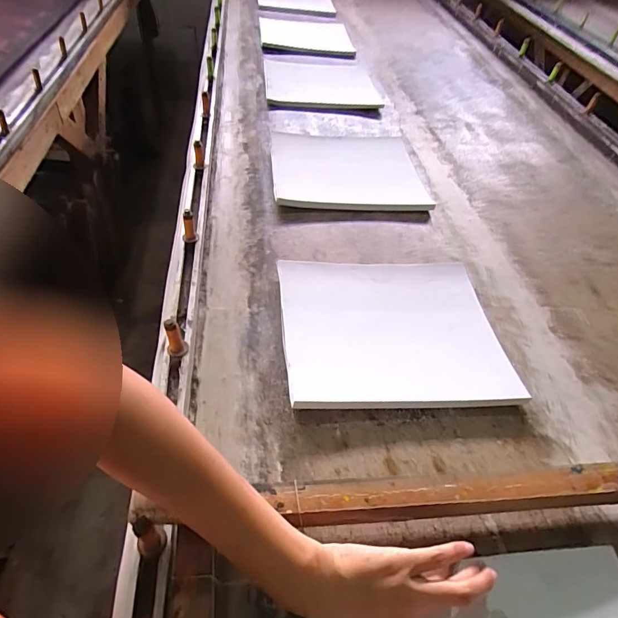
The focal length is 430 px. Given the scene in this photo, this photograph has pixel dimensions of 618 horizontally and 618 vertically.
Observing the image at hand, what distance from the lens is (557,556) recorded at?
37.2cm

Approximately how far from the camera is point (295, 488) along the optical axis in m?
0.36

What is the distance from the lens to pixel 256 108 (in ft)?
3.19

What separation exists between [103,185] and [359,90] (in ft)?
3.14

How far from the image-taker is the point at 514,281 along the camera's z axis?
2.136 ft

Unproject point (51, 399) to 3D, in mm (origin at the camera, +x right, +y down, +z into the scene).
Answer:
(-155, 55, 255)

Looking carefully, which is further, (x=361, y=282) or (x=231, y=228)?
(x=231, y=228)

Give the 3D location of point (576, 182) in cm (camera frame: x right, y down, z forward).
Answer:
(54.3, -25.5, 89.2)

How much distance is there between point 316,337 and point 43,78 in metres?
1.04

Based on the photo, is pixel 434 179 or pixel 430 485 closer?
pixel 430 485

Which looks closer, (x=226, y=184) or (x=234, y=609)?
(x=234, y=609)

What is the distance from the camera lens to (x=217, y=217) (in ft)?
2.25

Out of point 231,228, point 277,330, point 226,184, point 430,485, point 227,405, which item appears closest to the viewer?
point 430,485

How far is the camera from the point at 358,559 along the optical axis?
0.30 meters

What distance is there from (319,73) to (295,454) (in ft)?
3.39

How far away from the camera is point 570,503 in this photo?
406 mm

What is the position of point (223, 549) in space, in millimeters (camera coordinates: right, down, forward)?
(-60, 170, 298)

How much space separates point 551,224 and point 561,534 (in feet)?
1.80

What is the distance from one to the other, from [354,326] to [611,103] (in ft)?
4.76

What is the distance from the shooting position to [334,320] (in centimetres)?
53.6

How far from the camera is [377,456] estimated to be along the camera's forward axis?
17.21 inches

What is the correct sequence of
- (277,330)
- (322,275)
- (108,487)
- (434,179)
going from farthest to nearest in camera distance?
(108,487), (434,179), (322,275), (277,330)

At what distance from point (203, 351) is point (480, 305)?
37.1cm
